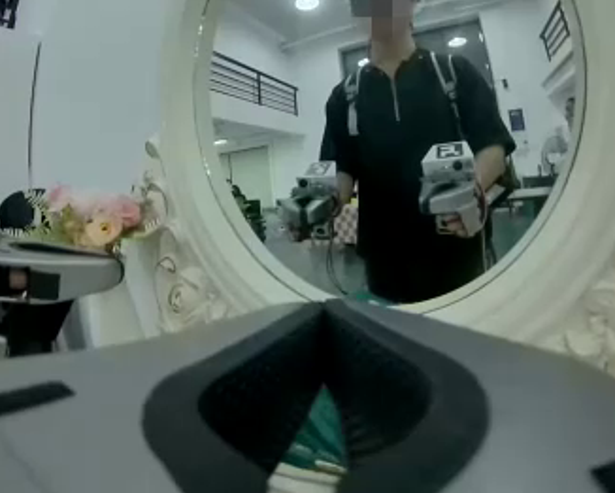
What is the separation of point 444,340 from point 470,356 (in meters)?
0.011

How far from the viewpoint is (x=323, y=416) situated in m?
0.224

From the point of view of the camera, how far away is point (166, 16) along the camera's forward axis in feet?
1.020

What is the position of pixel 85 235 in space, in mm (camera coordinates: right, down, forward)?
(-299, 2, 340)

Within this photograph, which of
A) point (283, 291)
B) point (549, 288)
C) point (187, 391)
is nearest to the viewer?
point (187, 391)

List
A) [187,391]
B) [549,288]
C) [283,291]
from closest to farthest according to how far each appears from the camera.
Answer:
[187,391], [549,288], [283,291]

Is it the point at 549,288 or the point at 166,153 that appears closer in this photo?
the point at 549,288

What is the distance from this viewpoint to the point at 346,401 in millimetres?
107

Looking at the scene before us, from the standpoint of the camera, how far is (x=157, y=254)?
17.35 inches

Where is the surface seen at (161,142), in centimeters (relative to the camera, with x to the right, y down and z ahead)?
(-21.1, -13.7, 36.1)

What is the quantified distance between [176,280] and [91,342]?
0.712 feet

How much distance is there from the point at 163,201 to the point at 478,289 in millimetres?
407

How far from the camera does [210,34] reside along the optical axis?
1.080 ft

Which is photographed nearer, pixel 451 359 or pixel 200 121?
pixel 451 359

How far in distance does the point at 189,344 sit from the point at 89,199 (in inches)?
14.84

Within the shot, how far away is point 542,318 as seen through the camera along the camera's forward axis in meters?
0.198

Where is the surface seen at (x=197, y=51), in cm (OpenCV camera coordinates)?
(-16.8, -27.2, 33.3)

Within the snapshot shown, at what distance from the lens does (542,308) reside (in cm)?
19.7

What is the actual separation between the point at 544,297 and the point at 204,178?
0.391 metres

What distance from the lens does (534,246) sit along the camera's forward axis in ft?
0.688

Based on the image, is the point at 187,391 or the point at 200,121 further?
the point at 200,121

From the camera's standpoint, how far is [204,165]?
36.6cm

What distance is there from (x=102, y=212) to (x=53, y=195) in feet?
0.297
